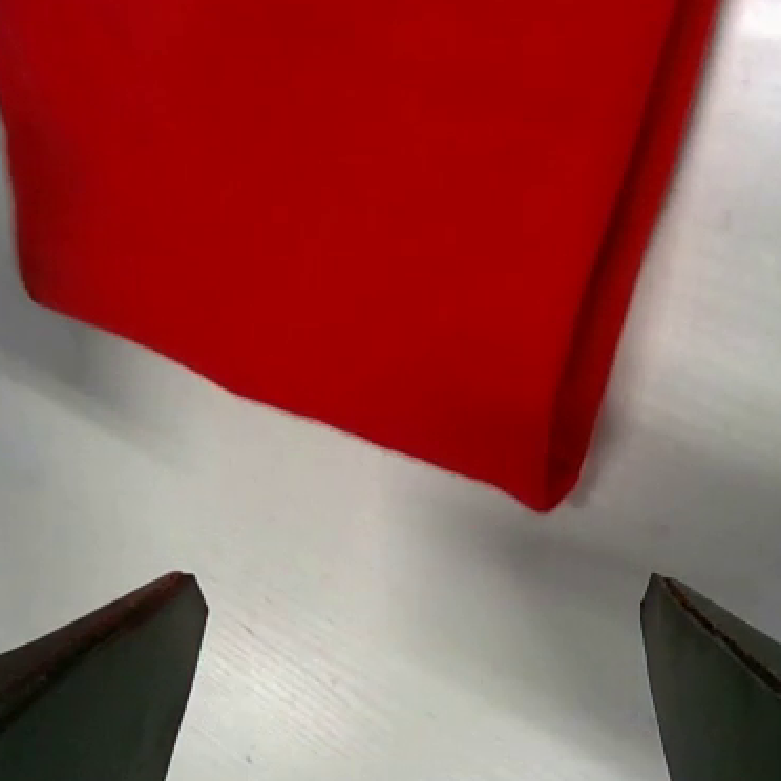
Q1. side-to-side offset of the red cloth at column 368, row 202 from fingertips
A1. In the left-right direction, the red cloth is displaced from the claw by 14 mm left.

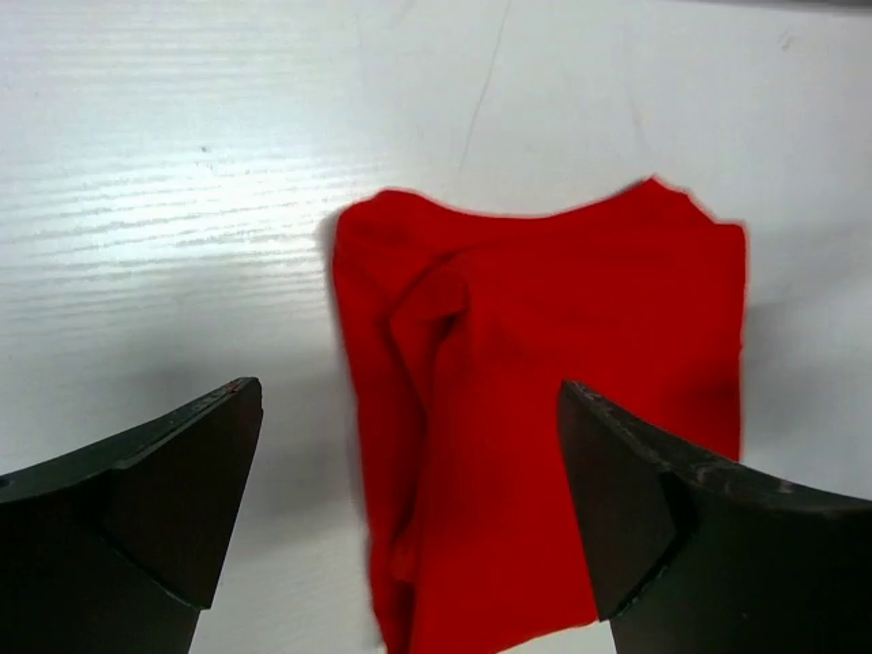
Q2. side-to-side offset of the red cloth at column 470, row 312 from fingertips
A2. In the left-right direction, the red cloth is displaced from the claw by 24 mm right.

